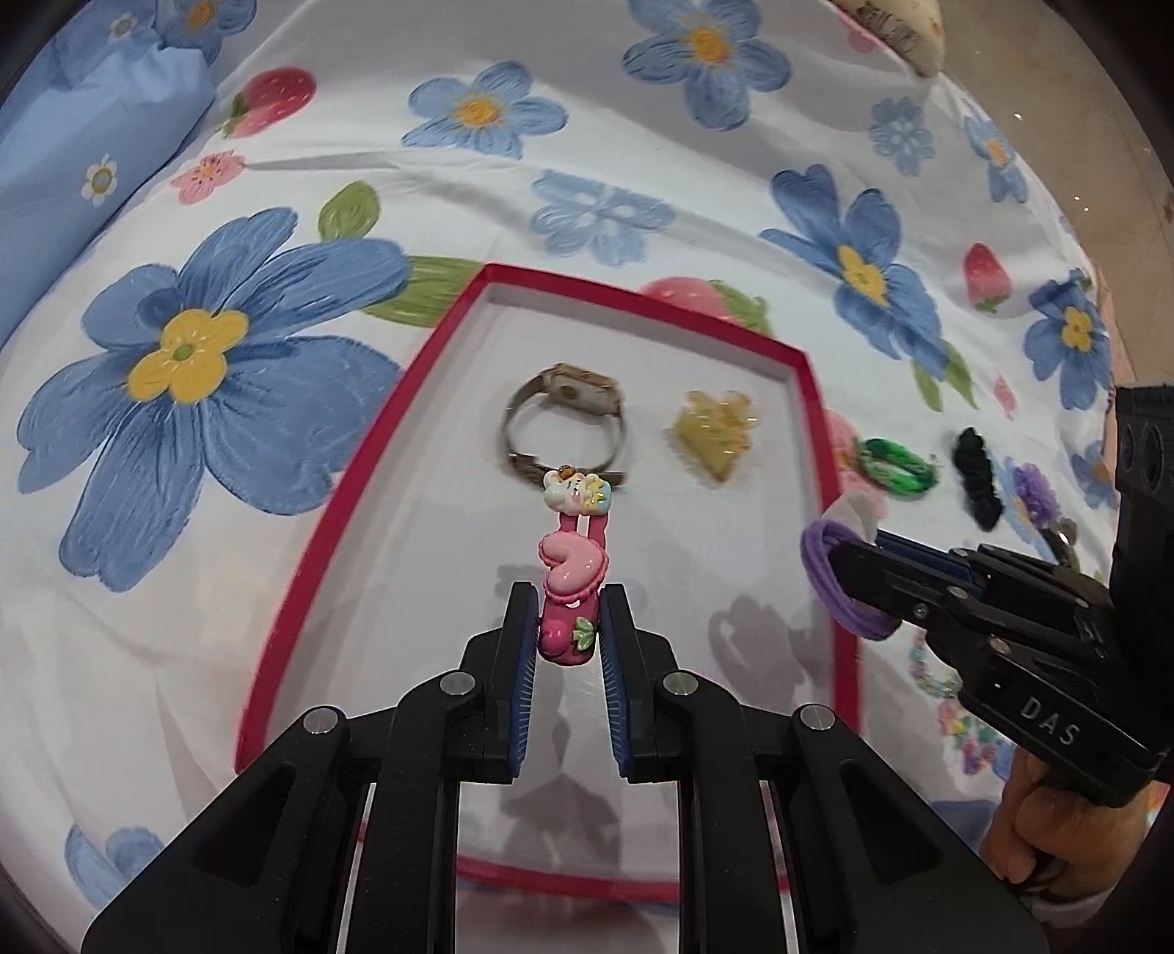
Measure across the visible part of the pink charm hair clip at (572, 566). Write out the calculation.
Real span ~ 1.7 cm
Edges: (545, 565), (607, 568)
Span in pixels = sqrt((607 - 545)**2 + (568 - 565)**2) = 62 px
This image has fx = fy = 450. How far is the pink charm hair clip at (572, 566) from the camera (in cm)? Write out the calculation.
Depth = focal length * real span / span in pixels = 450 * 1.7 / 62 = 12.3 cm
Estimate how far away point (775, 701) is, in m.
0.16
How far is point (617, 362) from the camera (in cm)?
25.3
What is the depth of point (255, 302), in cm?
20.8
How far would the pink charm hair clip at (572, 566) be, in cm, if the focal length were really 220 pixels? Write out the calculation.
Depth = focal length * real span / span in pixels = 220 * 1.7 / 62 = 6.0 cm
